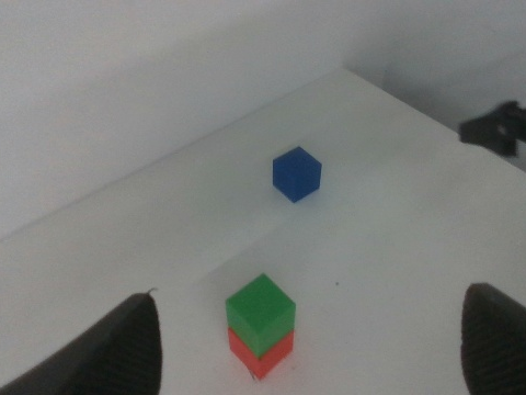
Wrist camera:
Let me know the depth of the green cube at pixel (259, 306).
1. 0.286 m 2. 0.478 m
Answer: 2.
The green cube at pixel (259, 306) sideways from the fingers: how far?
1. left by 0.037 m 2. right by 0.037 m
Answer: 1.
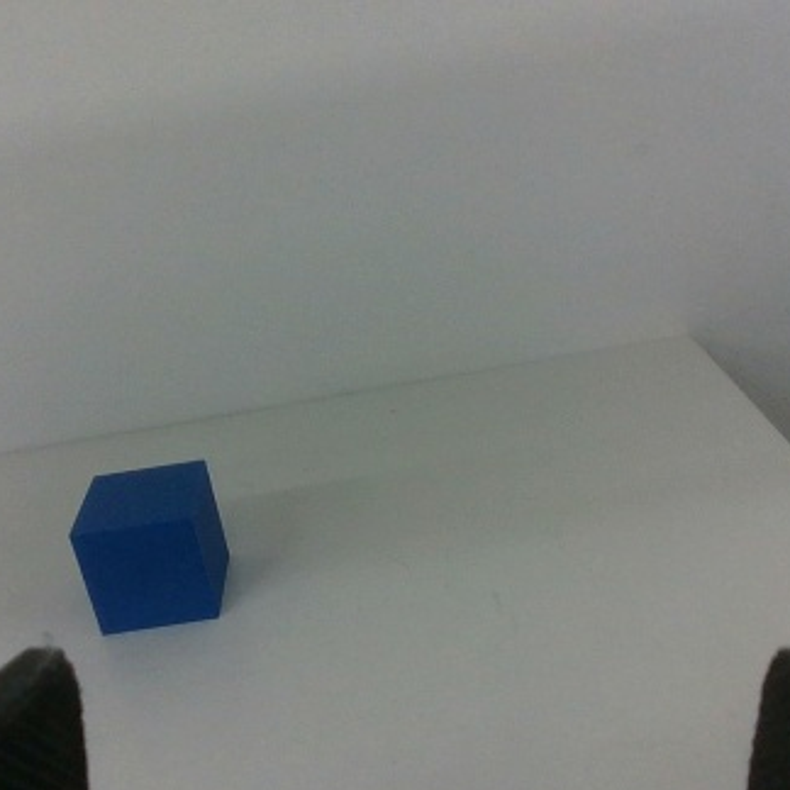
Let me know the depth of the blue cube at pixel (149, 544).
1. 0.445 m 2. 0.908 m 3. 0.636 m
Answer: 1.
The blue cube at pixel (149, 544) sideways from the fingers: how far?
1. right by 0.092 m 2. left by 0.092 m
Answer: 2.
